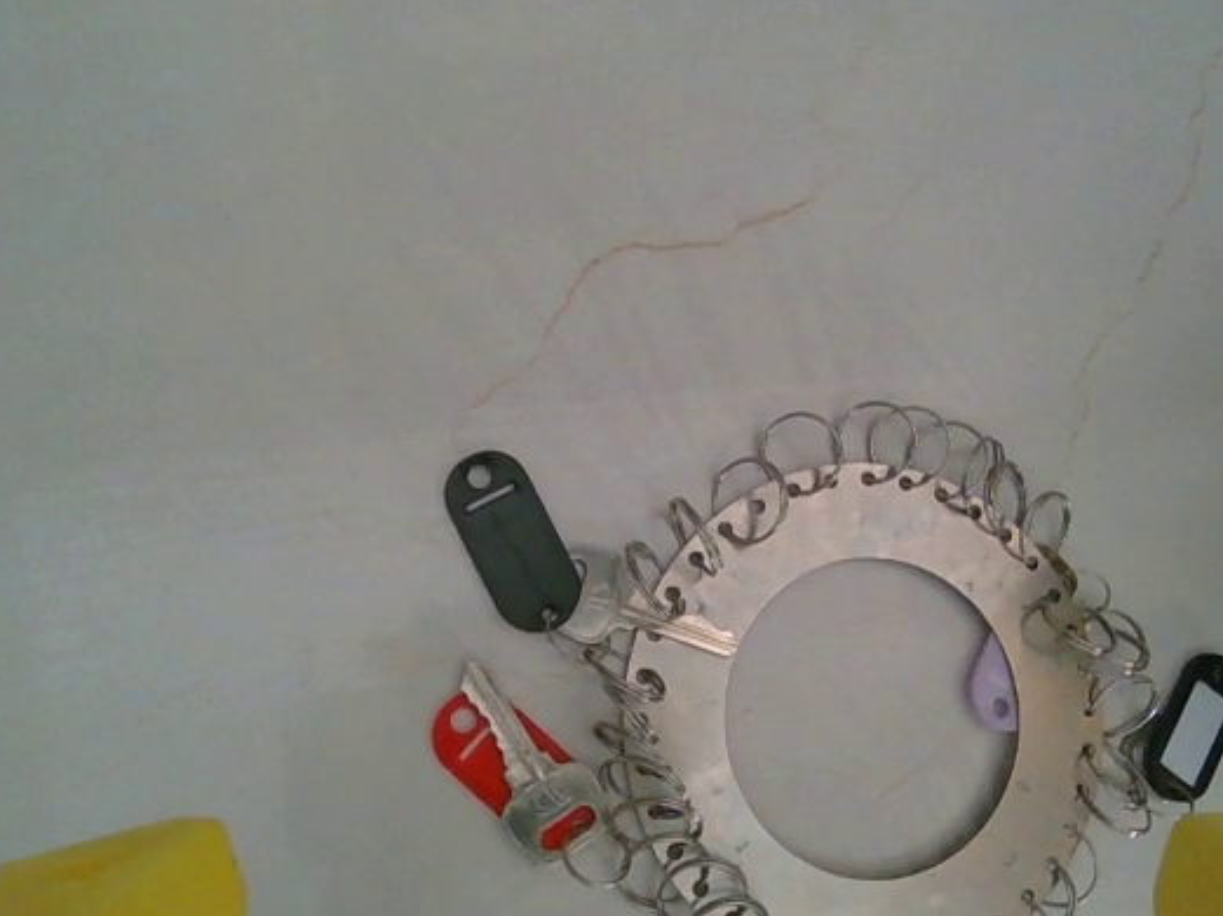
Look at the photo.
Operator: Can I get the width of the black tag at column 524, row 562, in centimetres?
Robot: 2.2 cm
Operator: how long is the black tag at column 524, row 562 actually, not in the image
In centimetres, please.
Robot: 4.8 cm
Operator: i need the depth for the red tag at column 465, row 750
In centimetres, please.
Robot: 22.6 cm
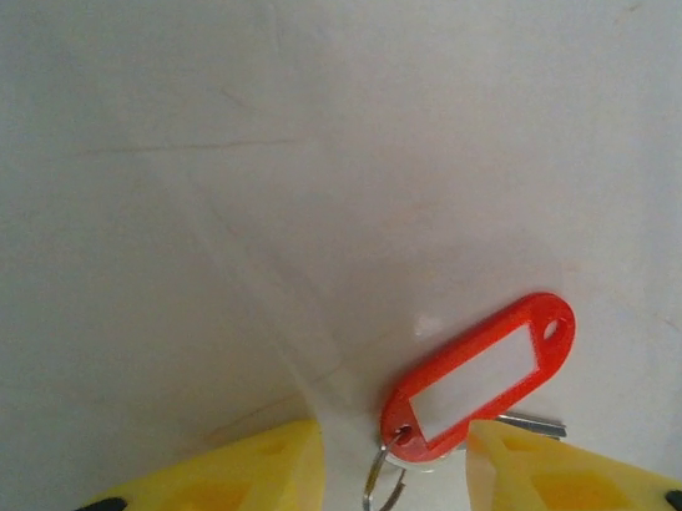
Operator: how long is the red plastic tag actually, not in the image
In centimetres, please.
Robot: 4.8 cm
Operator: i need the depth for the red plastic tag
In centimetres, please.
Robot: 10.3 cm
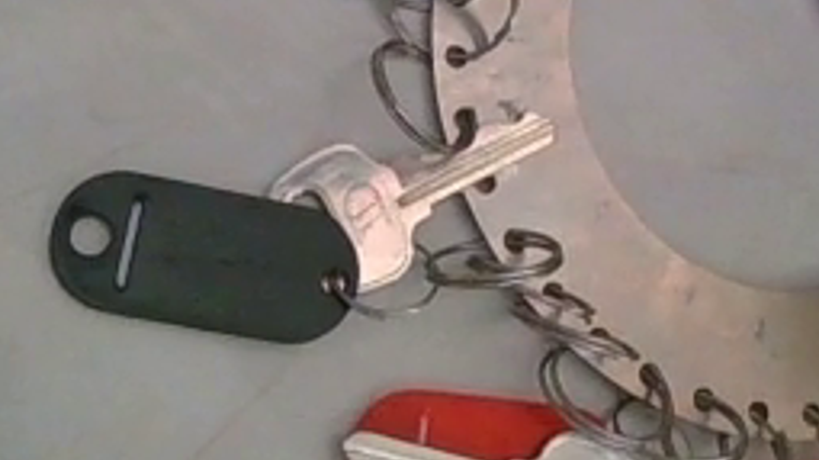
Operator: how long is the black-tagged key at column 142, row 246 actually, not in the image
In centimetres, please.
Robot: 4.8 cm
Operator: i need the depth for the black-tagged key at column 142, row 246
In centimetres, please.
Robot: 19.3 cm
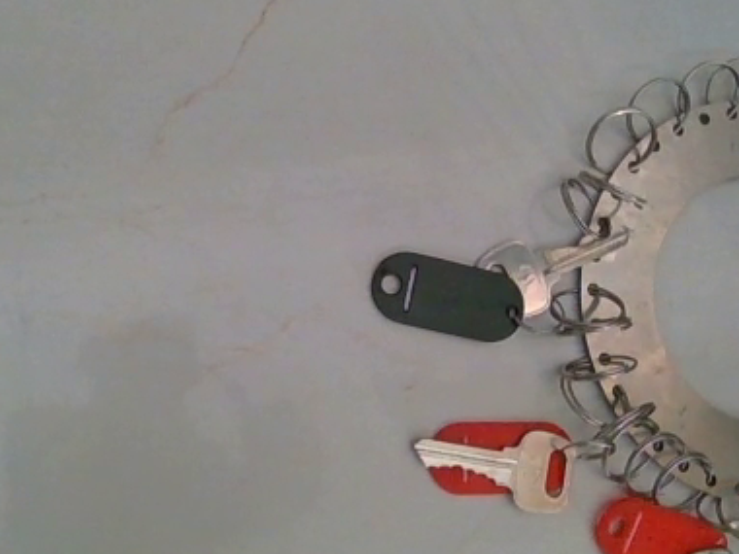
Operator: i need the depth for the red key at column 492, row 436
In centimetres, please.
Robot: 23.8 cm
